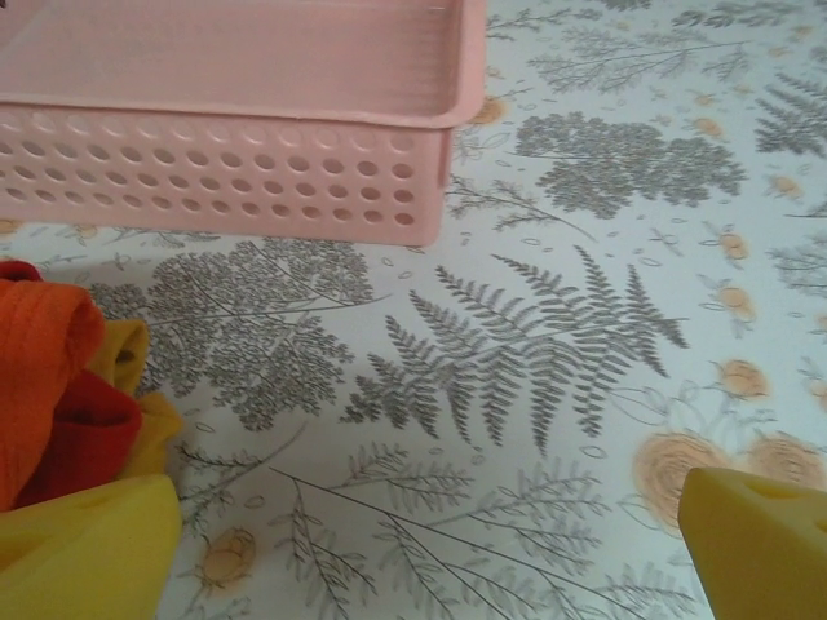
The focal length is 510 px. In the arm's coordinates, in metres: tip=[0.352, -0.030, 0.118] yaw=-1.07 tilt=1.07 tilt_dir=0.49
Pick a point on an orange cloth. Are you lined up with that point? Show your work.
Orange cloth: pixel (39, 349)
Spot straight below the gripper: (425, 575)
Gap right in the image ~ -0.093 m
Gap up in the image ~ 0.037 m
Image right, in the arm's axes = (cos(yaw), sin(yaw)) = (cos(-1.07), sin(-1.07)) = (0.480, -0.877)
Image up, in the arm's axes = (-sin(yaw), cos(yaw)) = (0.877, 0.480)
Move = gap right * image right + gap up * image up = -0.093 * (0.480, -0.877) + 0.037 * (0.877, 0.480) = (-0.012, 0.099) m
Goal = tip + move = (0.352, -0.030) + (-0.012, 0.099) = (0.340, 0.069) m
Distance to move = sqrt((-0.012)**2 + 0.099**2) = 0.100 m
Lined up (within 0.02 m)? 0.100 >= 0.02, so no
